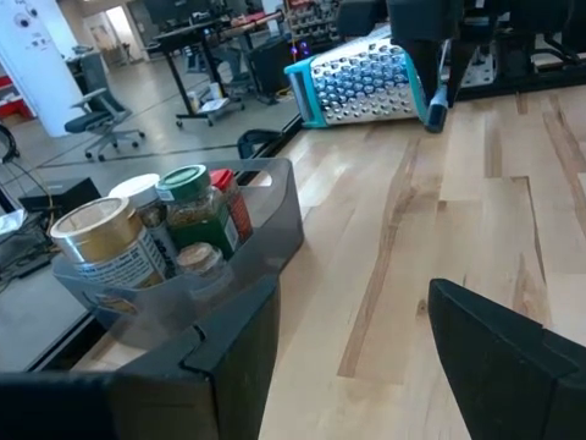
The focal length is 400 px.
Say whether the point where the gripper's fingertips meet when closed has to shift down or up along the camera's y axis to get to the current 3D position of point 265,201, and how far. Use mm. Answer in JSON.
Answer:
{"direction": "up", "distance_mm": 40}

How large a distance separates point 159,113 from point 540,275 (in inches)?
216.90

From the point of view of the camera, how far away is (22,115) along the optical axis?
583.9 centimetres

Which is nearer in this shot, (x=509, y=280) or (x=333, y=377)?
(x=333, y=377)

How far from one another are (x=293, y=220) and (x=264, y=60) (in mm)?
4429

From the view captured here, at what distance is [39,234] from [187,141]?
159.8 centimetres

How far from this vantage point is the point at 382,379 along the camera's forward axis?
0.815 ft

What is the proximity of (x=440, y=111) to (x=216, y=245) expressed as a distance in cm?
24.1

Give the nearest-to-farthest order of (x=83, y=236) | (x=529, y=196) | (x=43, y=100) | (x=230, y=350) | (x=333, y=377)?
(x=230, y=350), (x=333, y=377), (x=83, y=236), (x=529, y=196), (x=43, y=100)

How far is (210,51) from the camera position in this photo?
13.665ft

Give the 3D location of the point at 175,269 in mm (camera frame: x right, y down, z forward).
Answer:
(-101, 43, 346)

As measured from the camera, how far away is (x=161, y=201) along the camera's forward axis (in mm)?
339

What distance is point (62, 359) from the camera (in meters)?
0.342

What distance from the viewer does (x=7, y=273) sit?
2.563 metres

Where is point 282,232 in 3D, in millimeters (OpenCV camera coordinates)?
(-9, 12, 371)

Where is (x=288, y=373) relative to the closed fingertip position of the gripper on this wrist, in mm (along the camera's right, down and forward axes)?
(-20, 86, 165)

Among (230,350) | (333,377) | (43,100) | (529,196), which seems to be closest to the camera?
(230,350)

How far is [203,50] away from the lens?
13.321 ft

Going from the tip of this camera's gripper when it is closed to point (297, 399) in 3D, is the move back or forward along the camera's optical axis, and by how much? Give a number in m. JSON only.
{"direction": "forward", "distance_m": 0.146}

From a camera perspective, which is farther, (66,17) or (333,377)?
(66,17)

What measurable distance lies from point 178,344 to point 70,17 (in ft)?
19.455

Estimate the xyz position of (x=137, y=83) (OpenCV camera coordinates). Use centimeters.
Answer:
(-203.1, -178.3, 532.4)

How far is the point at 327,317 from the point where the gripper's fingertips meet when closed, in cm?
20.9

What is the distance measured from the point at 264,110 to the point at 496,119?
3.895 meters

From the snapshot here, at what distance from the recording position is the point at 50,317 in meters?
2.033

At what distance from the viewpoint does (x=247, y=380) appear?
0.076m

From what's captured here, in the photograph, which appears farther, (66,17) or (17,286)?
(66,17)
